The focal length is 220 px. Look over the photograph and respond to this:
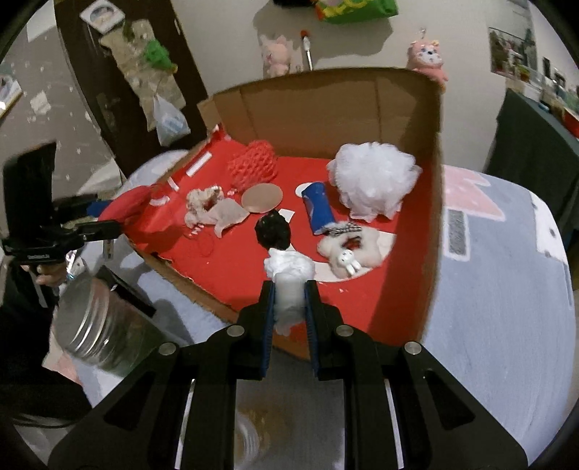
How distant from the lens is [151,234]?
0.950 ft

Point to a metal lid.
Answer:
(94,325)

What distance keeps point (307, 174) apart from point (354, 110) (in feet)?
0.370

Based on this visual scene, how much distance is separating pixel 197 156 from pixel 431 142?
0.355 m

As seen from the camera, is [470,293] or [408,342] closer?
[408,342]

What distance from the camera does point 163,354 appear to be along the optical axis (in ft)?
0.196

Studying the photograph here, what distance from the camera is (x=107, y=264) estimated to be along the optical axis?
31.0 cm

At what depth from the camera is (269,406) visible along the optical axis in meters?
0.132

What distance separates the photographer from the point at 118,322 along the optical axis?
98 millimetres

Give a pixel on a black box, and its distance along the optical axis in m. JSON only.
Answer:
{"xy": [123, 289], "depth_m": 0.183}

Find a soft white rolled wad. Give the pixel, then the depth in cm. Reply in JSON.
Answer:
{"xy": [290, 275], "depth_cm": 11.8}

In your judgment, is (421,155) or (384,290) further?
(421,155)

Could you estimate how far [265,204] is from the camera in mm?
275

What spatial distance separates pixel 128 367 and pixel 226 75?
1.573 m

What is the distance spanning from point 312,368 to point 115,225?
0.673 feet

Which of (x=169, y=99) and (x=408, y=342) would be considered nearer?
(x=408, y=342)

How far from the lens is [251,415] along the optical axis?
12.9 centimetres

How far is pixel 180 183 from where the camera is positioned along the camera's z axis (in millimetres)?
330

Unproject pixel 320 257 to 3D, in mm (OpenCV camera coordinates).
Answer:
(32, 26, 212)

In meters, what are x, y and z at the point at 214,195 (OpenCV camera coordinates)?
(-0.102, -0.050, 0.300)
